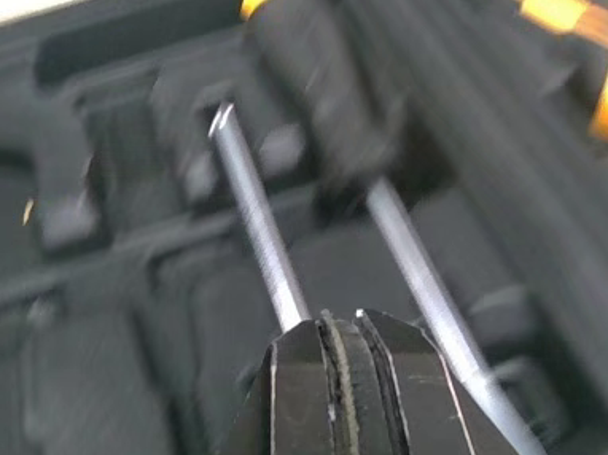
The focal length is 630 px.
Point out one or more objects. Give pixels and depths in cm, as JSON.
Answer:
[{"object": "screwdriver", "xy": [257, 231], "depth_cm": 14.4}]

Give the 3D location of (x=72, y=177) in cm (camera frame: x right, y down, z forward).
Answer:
(-5.8, -1.2, 15.8)

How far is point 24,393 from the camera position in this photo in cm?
12.9

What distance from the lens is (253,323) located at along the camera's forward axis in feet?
0.427

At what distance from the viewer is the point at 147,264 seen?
5.92 inches

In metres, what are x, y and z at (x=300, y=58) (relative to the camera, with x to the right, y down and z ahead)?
(-0.001, -0.045, 0.169)

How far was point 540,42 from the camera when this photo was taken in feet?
0.531

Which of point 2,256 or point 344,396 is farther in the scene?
point 2,256

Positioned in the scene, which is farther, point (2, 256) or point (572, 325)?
point (2, 256)

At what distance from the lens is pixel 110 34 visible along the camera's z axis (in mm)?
189

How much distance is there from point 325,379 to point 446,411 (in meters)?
0.014

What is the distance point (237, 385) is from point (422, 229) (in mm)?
52

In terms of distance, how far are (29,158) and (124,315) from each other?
0.061m

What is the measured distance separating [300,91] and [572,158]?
6.9cm

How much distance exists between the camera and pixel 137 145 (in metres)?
0.172

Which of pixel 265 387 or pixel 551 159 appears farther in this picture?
pixel 551 159

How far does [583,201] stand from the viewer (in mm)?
130

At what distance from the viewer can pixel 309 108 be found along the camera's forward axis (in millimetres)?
161
